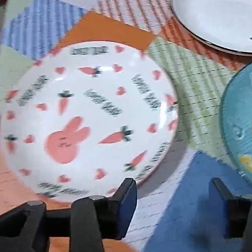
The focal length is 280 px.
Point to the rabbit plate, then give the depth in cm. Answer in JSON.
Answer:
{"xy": [86, 123], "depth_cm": 32.0}

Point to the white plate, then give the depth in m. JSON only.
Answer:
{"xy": [238, 10], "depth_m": 0.385}

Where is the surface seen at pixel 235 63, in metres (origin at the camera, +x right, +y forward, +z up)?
(0.142, 0.346, 0.082)

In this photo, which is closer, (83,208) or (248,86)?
(83,208)

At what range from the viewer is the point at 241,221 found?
93mm

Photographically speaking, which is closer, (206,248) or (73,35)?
(206,248)

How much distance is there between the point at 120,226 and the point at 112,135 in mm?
207

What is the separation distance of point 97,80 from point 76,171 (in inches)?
4.55

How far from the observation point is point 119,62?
339 millimetres

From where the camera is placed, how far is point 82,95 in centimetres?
33.7

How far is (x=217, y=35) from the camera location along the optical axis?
1.191ft

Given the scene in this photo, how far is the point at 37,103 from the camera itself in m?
0.333

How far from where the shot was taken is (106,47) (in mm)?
339

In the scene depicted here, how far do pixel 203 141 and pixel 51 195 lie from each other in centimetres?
16.8

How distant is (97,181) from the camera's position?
0.283 metres

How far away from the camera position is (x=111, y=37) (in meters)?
0.388

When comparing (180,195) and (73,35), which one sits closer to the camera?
(180,195)

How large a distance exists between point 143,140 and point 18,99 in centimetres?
15.6

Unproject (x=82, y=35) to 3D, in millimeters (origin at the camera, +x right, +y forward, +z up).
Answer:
(-66, 396, 130)
